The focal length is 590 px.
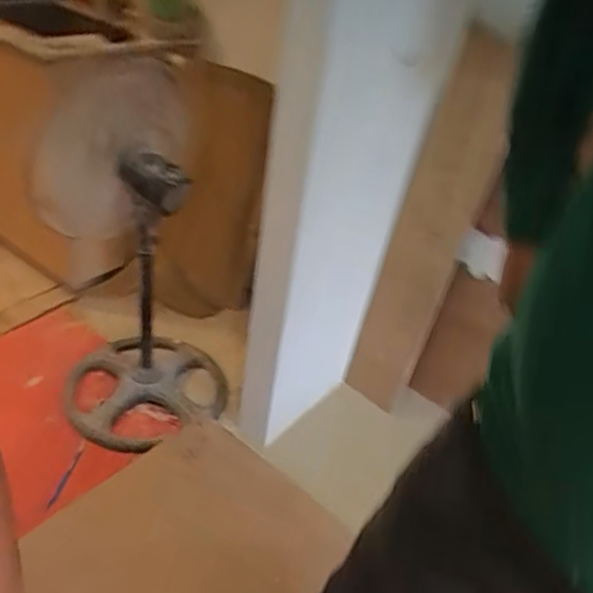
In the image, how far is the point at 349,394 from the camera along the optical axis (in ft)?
6.074

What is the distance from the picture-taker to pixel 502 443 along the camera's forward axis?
54.7cm

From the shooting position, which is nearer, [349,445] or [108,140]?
[108,140]

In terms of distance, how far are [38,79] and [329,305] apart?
3.195ft

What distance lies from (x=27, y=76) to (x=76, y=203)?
33.5cm

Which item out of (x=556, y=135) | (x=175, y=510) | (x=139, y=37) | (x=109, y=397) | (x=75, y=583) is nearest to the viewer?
(x=556, y=135)

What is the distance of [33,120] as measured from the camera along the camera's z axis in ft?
4.698

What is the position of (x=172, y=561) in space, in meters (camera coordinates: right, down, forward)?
(-0.275, 0.589, 1.302)

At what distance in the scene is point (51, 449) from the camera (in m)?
1.595

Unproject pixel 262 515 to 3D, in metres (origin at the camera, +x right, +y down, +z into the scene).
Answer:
(-0.081, 0.516, 1.377)

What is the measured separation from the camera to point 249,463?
147.1 centimetres

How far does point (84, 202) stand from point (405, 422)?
3.672 feet

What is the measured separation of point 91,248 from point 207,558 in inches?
40.50

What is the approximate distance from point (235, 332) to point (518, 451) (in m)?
1.471

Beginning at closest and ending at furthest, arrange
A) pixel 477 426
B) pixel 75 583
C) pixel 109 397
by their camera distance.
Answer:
pixel 477 426, pixel 75 583, pixel 109 397

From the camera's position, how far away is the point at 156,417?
1654 mm

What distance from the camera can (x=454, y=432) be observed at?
0.575 meters

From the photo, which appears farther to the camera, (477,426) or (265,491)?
(265,491)

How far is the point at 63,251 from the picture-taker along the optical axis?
6.328ft

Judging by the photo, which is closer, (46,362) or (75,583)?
(75,583)

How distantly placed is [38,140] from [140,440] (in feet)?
2.686

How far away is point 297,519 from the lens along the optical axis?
1366 mm

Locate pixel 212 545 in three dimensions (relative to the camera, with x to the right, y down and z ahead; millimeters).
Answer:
(-190, 564, 1330)
